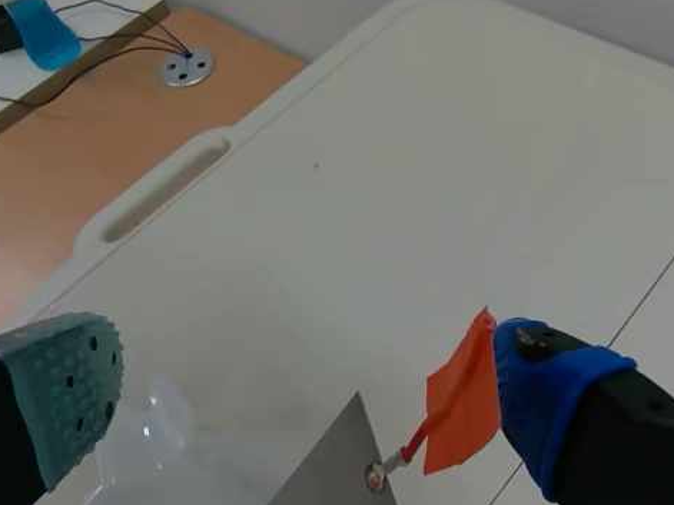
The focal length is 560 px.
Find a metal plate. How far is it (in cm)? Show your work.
Location: (181, 70)
Opposite edges: (161, 73), (213, 62)
Apparent size = √((213 − 161)² + (73 − 62)²) = 53 px
Physical size ≈ 7.1 cm
Distance = focal length × physical size ÷ apparent size = 560 × 7.1 ÷ 53 = 75.0 cm
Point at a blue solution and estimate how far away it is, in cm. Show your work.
Location: (50, 42)
Opposite edges: (24, 43), (60, 19)
Apparent size = √((60 − 24)² + (43 − 19)²) = 43 px
Physical size ≈ 5.7 cm
Distance = focal length × physical size ÷ apparent size = 560 × 5.7 ÷ 43 = 74.2 cm
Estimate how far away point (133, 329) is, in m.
0.313
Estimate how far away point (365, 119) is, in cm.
37.4
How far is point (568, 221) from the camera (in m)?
0.322
